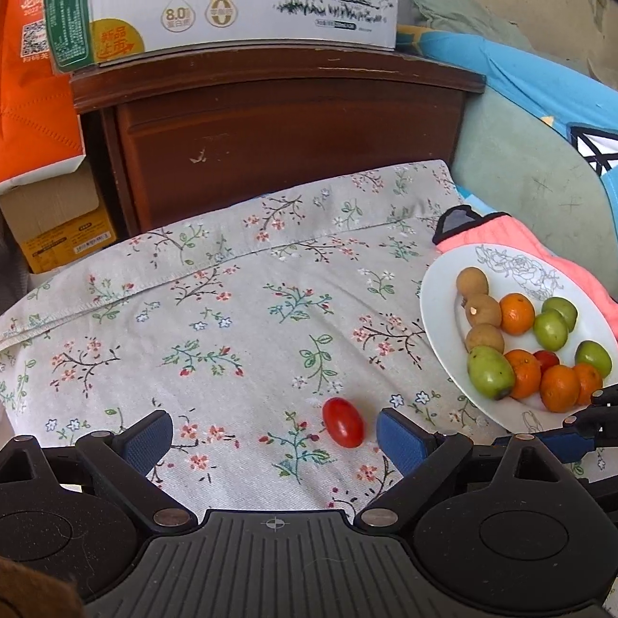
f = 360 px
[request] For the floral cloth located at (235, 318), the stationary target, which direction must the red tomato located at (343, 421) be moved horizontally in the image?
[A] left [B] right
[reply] [A] left
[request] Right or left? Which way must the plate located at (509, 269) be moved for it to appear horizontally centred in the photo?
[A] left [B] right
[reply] [A] left
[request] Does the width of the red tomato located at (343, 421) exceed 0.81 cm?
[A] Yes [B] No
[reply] [A] Yes
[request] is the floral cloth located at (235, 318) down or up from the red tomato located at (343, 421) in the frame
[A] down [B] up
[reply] [B] up
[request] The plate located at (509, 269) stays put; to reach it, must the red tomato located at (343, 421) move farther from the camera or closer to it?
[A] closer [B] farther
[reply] [B] farther
